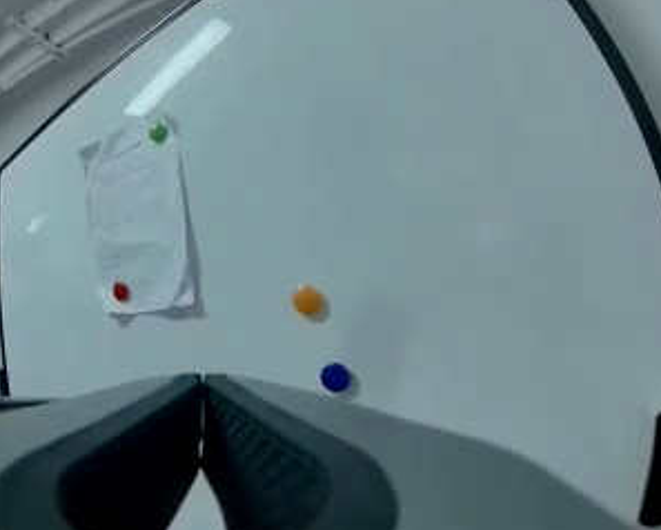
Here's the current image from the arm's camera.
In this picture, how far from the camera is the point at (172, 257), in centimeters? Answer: 40.5 centimeters.
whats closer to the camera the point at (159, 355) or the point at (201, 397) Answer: The point at (201, 397).
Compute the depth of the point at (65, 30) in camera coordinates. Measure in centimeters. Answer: 113.1 centimeters.
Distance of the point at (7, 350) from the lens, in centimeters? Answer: 56.2 centimeters.
